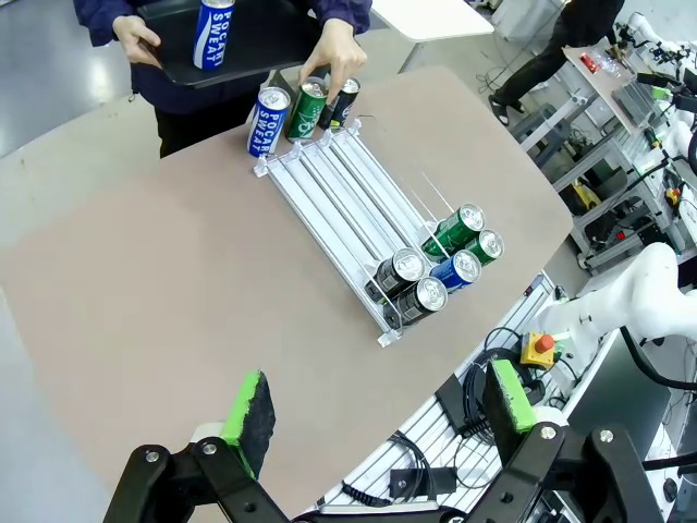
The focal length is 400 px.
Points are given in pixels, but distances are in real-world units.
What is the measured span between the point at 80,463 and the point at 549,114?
302.0cm

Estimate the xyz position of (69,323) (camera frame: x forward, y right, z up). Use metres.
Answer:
(0.468, -0.406, -0.083)

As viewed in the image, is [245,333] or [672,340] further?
[672,340]

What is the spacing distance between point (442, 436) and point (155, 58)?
2.996 ft

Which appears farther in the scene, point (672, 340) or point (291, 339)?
point (672, 340)

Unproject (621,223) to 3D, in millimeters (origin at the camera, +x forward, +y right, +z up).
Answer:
(2089, 1747, 268)

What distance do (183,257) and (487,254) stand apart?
47.4 cm

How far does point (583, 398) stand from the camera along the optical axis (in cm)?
86.3

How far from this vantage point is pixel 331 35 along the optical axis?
0.584 meters

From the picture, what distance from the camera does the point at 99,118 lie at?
1.518m

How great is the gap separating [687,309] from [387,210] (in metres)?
0.657

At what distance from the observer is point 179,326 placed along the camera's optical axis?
20.89 inches

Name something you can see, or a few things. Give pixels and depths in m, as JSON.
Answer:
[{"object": "red stop button", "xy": [539, 348], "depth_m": 0.838}]

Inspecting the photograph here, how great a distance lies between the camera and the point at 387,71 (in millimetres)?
2285

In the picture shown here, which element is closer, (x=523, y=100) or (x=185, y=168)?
(x=185, y=168)

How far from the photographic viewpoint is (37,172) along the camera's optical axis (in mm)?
1315

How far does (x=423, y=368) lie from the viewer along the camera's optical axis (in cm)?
64.4

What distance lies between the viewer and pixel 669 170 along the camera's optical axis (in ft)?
5.403
